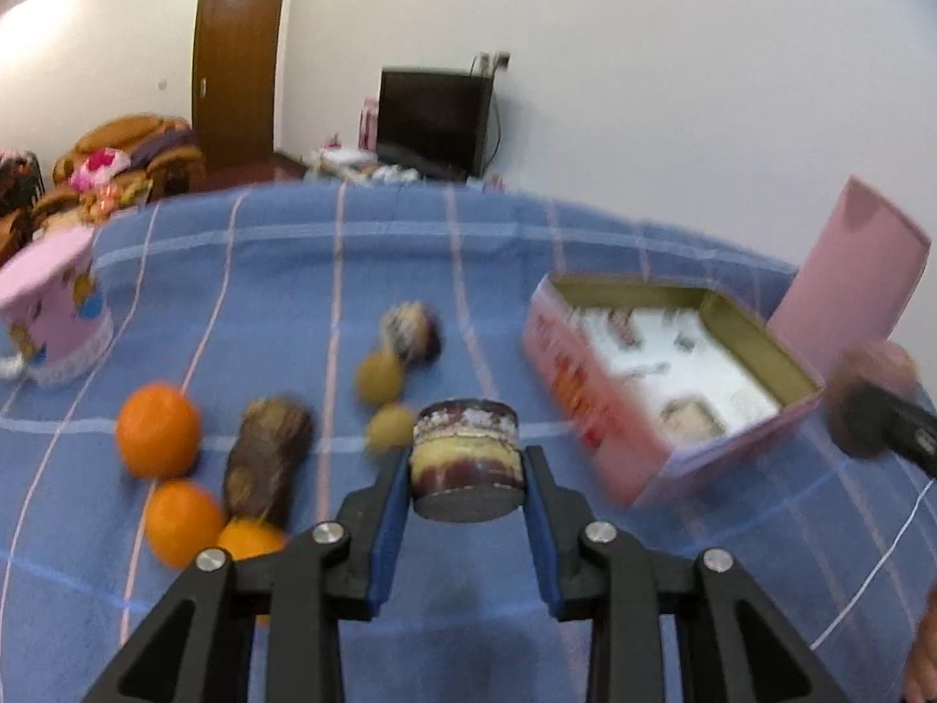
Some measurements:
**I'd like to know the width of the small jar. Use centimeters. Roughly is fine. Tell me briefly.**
Edge to edge, the small jar spans 3 cm.

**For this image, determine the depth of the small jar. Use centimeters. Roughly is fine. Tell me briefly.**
The small jar lies at roughly 10 cm from the camera.

